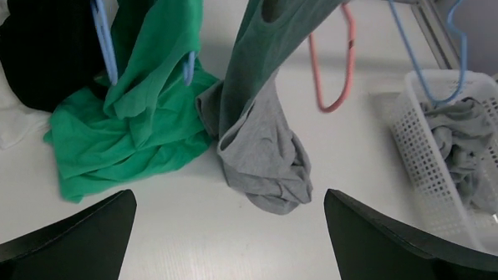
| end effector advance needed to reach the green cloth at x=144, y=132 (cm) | 20 |
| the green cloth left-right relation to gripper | left |
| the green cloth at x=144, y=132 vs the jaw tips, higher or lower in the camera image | higher |
